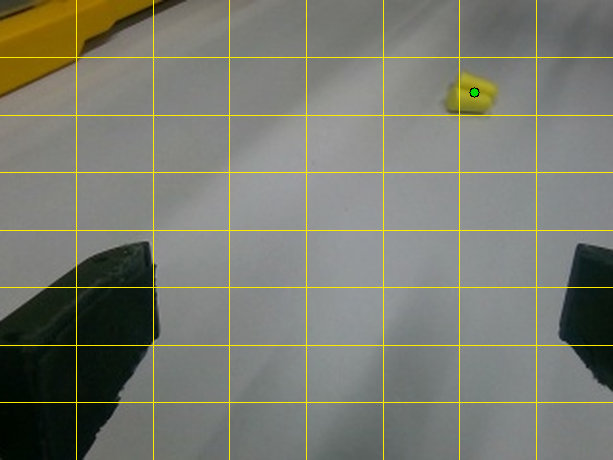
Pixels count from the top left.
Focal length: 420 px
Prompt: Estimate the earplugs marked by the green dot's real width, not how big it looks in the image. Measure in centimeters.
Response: 2.6 cm

